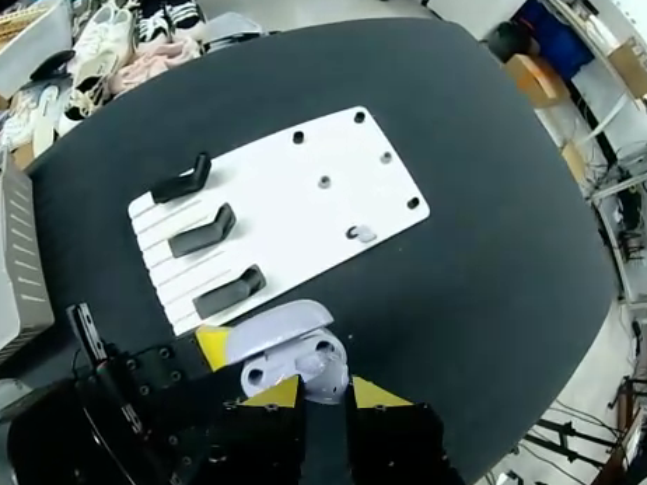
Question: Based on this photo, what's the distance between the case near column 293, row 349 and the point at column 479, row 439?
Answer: 34.1cm

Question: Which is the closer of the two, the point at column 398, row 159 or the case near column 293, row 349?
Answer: the case near column 293, row 349

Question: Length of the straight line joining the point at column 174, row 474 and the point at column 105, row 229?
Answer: 26.6cm

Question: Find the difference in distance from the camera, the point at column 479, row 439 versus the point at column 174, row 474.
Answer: 16.8cm

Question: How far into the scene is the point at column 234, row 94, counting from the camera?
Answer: 32.7cm

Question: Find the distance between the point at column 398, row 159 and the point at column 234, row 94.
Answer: 21.7cm

